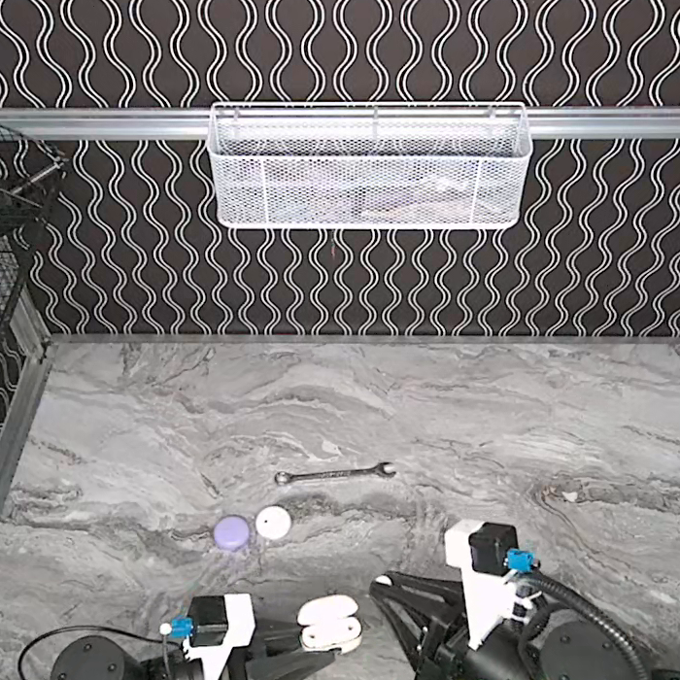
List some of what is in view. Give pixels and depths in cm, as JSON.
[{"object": "silver combination wrench", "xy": [384, 469], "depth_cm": 106.2}]
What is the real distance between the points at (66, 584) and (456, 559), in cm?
61.9
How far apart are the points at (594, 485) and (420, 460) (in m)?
0.254
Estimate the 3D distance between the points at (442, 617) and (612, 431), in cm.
66.1
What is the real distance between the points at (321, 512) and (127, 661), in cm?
48.6
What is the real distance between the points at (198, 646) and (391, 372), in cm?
70.5
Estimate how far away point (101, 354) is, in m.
1.215
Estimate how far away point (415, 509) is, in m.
1.028
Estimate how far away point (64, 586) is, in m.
0.957
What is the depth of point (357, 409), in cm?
113.6
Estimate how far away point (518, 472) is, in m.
1.064
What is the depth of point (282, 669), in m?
0.614
